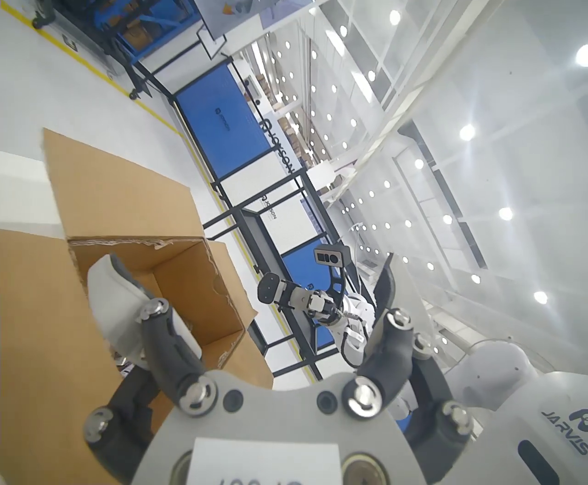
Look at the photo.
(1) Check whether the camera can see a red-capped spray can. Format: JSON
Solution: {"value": false}
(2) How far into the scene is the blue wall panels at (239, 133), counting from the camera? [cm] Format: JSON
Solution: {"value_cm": 311}
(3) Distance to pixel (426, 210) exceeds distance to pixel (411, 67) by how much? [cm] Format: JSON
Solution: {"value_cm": 149}
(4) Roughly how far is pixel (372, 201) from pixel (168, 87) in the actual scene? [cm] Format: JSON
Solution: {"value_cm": 533}
